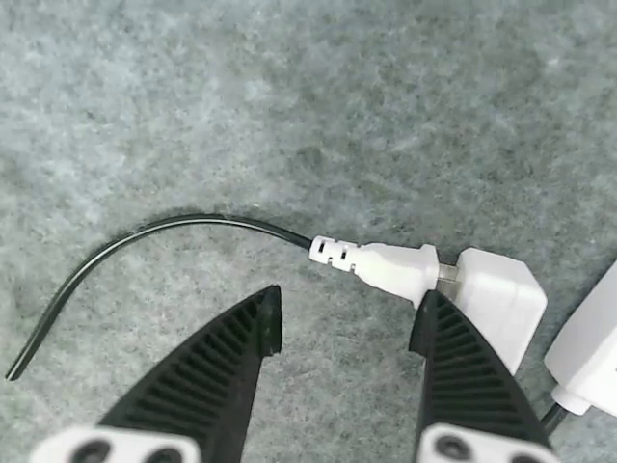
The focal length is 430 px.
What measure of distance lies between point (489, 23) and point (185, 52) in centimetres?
8.6

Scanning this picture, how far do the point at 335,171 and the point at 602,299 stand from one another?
93 mm

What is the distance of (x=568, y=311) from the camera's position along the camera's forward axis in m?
0.147

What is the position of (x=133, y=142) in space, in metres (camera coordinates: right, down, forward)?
(-0.057, -0.028, 0.134)

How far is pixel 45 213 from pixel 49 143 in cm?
2.3

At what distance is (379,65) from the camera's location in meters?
0.125

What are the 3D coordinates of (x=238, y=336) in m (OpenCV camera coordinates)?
(-0.020, 0.026, 0.107)

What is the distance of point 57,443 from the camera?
2.79 inches

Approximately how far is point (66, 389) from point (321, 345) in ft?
0.322

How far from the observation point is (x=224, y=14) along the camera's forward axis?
0.123 meters

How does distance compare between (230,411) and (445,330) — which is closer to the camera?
(230,411)

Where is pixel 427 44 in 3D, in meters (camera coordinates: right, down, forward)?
(0.031, -0.053, 0.123)

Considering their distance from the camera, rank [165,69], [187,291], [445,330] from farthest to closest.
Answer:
[187,291] > [165,69] > [445,330]

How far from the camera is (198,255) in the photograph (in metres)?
0.145

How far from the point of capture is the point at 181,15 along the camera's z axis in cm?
12.3

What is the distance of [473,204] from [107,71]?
11.8 cm

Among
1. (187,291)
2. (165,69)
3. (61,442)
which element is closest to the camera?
(61,442)

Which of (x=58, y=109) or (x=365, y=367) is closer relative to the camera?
(x=58, y=109)

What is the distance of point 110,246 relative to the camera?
0.145 meters

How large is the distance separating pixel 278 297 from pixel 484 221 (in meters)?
0.070

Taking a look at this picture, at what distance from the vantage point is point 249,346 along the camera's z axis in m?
0.103

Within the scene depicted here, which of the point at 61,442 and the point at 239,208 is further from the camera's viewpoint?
the point at 239,208

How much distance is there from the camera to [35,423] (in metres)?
0.170
